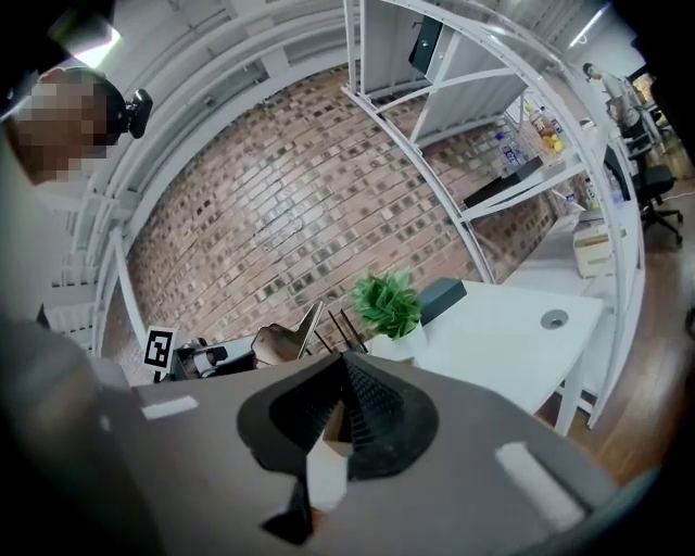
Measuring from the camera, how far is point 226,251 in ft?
2.483

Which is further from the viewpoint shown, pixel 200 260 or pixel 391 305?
pixel 200 260

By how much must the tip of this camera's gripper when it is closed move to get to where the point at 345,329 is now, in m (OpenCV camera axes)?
(0.008, 0.208, 0.628)

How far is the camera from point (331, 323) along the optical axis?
29.04 inches

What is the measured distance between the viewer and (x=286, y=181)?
0.725 metres

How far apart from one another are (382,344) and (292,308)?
0.435 m

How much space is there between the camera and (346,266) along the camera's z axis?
0.726 meters

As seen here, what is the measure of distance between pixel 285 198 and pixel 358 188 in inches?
14.01

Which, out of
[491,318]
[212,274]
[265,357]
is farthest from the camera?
[212,274]

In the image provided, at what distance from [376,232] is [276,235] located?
46.7cm

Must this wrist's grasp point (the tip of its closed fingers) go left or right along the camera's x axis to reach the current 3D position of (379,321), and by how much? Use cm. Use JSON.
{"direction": "right", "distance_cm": 9.6}

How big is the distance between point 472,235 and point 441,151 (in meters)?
0.473

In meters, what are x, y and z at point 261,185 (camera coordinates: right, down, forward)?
(-0.434, -0.453, 0.732)

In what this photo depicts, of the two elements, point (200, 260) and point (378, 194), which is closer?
point (378, 194)

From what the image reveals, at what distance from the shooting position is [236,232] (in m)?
0.750

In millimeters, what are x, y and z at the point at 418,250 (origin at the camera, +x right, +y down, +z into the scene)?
(329, -104, 703)

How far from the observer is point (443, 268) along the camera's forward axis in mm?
698

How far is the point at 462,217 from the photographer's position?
61.5cm

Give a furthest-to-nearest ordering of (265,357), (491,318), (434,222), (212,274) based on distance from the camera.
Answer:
(212,274), (434,222), (491,318), (265,357)

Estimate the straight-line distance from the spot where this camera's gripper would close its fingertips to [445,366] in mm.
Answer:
382

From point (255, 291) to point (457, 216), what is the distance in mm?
1014

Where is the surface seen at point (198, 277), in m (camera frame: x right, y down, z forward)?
(-0.868, 0.025, 0.776)

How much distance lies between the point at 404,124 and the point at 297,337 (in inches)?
42.23

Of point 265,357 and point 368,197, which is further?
point 368,197

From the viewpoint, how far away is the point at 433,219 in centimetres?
69.1

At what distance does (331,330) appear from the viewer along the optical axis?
2.423 feet

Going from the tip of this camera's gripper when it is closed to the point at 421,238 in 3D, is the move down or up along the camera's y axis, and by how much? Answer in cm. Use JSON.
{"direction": "up", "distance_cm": 21.1}
